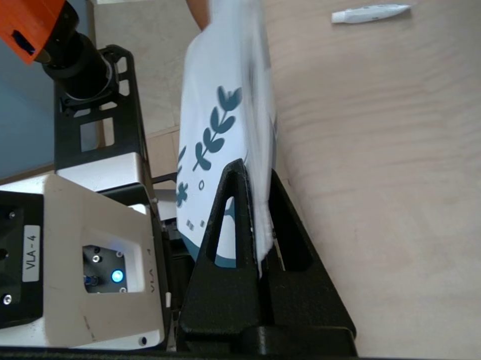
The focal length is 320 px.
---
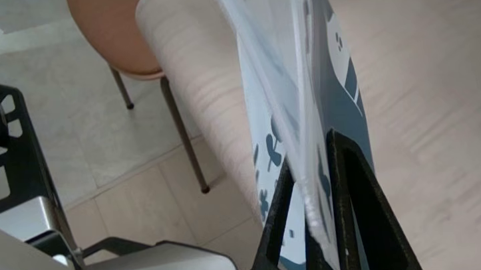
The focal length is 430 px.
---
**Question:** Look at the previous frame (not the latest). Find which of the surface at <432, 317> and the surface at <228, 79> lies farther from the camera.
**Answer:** The surface at <432, 317>.

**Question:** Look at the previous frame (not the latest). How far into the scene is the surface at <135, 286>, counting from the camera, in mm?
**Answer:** 417 mm.

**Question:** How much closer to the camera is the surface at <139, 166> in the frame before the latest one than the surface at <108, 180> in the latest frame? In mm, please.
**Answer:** 827 mm.

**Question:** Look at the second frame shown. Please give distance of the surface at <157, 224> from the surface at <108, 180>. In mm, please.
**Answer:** 231 mm.

